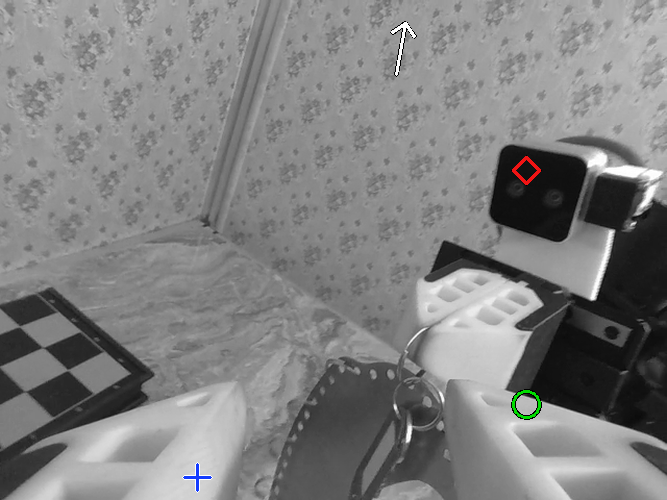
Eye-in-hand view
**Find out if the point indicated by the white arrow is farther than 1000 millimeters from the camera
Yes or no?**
No.

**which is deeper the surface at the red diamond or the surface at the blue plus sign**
I think the surface at the red diamond.

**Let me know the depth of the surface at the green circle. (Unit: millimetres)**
It's 75 millimeters away.

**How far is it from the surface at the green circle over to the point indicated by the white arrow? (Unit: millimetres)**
I get 710 millimeters.

